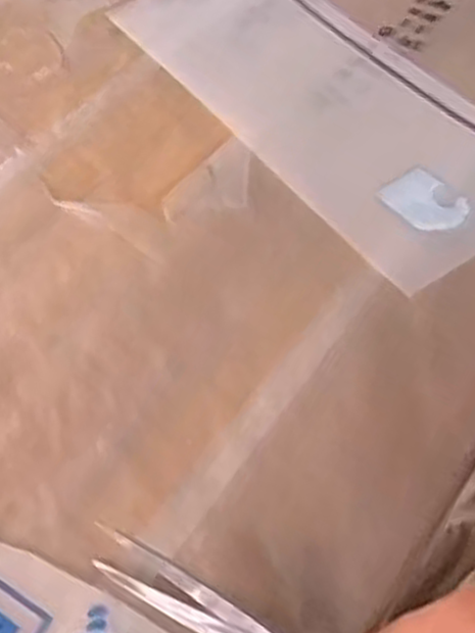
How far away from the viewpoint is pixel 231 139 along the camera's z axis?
0.45 metres

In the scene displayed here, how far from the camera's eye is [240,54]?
0.50 metres

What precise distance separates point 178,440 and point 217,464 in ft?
0.07

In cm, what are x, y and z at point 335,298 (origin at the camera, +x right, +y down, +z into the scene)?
(4.7, -1.0, 38.9)

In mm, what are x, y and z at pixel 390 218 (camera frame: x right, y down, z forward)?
(81, -53, 422)

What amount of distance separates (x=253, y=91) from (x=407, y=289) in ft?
0.55

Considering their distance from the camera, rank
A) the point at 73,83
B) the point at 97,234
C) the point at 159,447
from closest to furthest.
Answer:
the point at 159,447
the point at 97,234
the point at 73,83

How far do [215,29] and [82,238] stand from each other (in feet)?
0.64

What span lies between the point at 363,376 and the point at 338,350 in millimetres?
16

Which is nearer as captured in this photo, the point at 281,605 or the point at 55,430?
the point at 281,605

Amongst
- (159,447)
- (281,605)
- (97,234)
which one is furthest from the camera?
(97,234)

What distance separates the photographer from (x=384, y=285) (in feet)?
1.30

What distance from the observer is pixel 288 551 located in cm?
32.9

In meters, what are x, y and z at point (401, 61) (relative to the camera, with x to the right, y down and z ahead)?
(0.106, -0.164, 0.497)

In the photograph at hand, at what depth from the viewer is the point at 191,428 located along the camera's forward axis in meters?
0.36

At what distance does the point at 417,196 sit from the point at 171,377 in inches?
6.66

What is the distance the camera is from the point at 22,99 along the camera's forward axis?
0.47 metres

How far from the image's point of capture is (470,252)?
0.40m

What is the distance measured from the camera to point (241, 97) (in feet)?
1.55

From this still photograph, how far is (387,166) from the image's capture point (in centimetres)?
44.0

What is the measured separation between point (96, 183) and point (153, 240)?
54 millimetres

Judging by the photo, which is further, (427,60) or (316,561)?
(427,60)

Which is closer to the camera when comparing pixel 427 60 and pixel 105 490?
pixel 105 490
